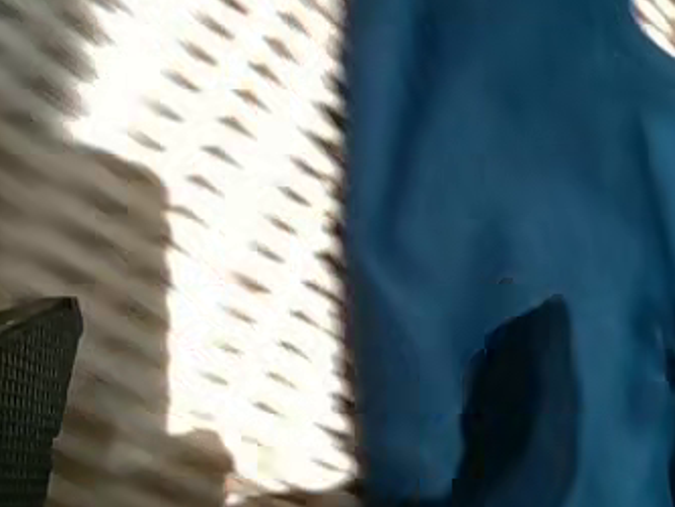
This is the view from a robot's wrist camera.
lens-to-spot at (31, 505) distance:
3.5 inches
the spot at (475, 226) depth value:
5.3 inches
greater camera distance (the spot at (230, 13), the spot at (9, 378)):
The spot at (230, 13)
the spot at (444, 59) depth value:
5.4 inches
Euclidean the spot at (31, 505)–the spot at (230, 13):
3.0 inches
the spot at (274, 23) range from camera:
5.0 inches
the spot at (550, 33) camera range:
5.6 inches
